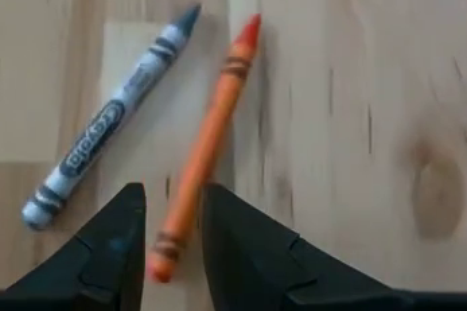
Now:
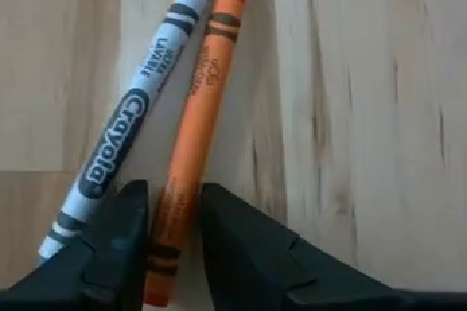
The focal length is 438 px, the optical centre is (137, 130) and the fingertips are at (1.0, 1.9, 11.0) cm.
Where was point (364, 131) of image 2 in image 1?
[302, 131]
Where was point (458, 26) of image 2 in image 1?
[388, 42]
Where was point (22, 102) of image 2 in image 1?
[26, 109]
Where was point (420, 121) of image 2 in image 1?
[351, 123]
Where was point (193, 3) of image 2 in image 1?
[173, 39]
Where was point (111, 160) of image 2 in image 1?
[87, 151]
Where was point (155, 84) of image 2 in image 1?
[133, 98]
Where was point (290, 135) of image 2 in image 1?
[239, 134]
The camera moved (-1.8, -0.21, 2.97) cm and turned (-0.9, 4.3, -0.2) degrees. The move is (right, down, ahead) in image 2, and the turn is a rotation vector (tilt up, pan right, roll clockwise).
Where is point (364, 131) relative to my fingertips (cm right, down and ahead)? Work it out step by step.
Match in image 1: (302, 131)
Lens distortion: small
With the camera's turn undone = (302, 131) rotated by (0.9, -4.3, 0.2) degrees = (265, 125)
Shift in x = 265 − 364 = -99 px
Pixels from centre = 265 − 137 = 128 px
Depth = (focal length × move right − pixels from centre × move ahead) ÷ shift = (438 × (-1.8) − 128 × 2.97) ÷ (-99) = (-788.4 − 380.16) ÷ (-99) = -1168.56 ÷ (-99) = 11.8 cm
Right of the camera = (x − centre x) × depth ÷ focal length = (364 − 137) × 11.8 ÷ 438 = 6.1 cm
Down from the camera = (y − centre y) × depth ÷ focal length = (131 − 130) × 11.8 ÷ 438 = 0.0 cm
From the fingertips = (right, down, depth) − fingertips = (6.1, 0.0, 11.8) − (1.0, 1.9, 11.0) = (5.1, -1.9, 0.8) cm
Between the fingers? no
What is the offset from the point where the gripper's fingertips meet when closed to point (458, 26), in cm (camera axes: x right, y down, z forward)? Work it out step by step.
Match in image 1: (388, 42)
Lens distortion: small
With the camera's turn undone = (388, 42) rotated by (0.9, -4.3, 0.2) degrees = (347, 39)
Shift in x = 347 − 458 = -111 px
Pixels from centre = 347 − 137 = 210 px
Depth = (focal length × move right − pixels from centre × move ahead) ÷ shift = (438 × (-1.8) − 210 × 2.97) ÷ (-111) = (-788.4 − 623.7) ÷ (-111) = -1412.1 ÷ (-111) = 12.7 cm
Right of the camera = (x − centre x) × depth ÷ focal length = (458 − 137) × 12.7 ÷ 438 = 9.3 cm
Down from the camera = (y − centre y) × depth ÷ focal length = (26 − 130) × 12.7 ÷ 438 = -3.0 cm
From the fingertips = (right, down, depth) − fingertips = (9.3, -3.0, 12.7) − (1.0, 1.9, 11.0) = (8.3, -4.9, 1.7) cm
Between the fingers? no
